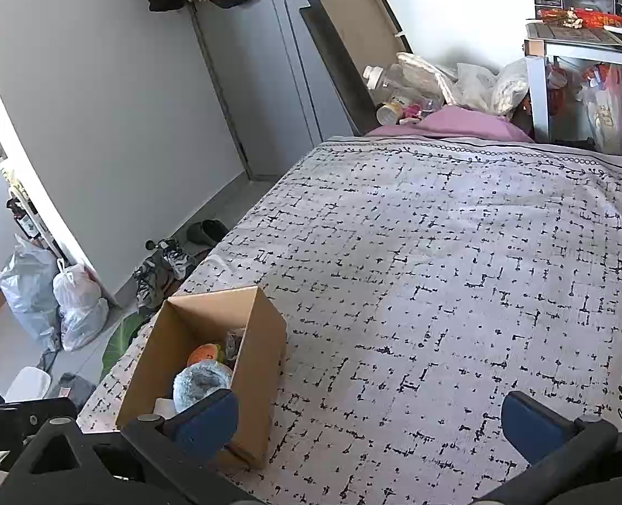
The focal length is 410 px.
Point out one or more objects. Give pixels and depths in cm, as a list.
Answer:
- box [258,372]: 43.7 cm

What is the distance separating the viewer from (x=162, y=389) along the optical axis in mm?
482

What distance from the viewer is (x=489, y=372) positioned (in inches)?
15.33

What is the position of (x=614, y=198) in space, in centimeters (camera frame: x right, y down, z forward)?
(49.0, -10.4, 53.6)

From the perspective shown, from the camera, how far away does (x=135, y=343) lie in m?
0.61

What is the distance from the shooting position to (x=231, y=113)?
1.85 m

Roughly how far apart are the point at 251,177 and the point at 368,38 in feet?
3.53

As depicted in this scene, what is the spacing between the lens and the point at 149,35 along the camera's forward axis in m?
1.43

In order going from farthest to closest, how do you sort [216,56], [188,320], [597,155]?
[216,56]
[597,155]
[188,320]

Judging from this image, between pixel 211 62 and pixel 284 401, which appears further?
pixel 211 62

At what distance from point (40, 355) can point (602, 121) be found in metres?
2.19

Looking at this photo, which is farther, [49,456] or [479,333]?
[479,333]

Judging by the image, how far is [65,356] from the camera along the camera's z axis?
1408 mm

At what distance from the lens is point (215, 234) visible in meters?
1.66

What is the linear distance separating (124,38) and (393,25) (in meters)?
1.01

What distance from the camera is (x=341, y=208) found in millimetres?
734

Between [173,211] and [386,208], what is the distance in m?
1.26

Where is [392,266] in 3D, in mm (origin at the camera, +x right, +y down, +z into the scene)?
(115, 19, 573)
